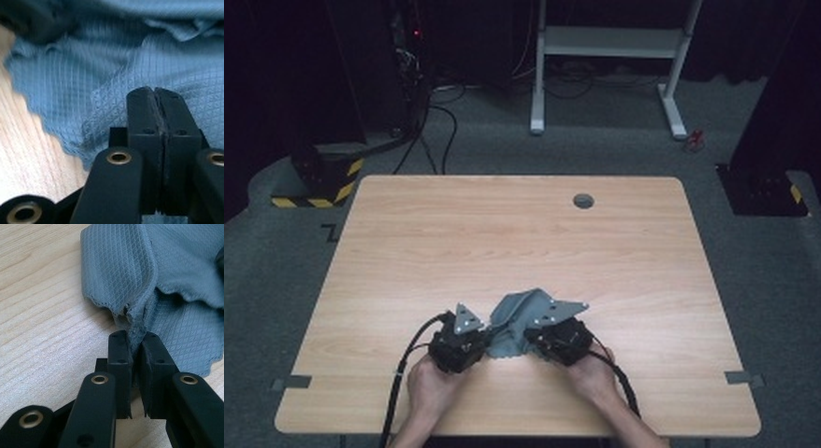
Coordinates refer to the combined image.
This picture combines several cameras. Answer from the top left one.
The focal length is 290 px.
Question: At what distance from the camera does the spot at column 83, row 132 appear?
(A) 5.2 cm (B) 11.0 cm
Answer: B

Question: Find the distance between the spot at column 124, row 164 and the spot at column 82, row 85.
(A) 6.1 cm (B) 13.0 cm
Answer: A

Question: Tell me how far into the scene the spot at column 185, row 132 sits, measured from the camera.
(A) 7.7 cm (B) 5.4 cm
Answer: A

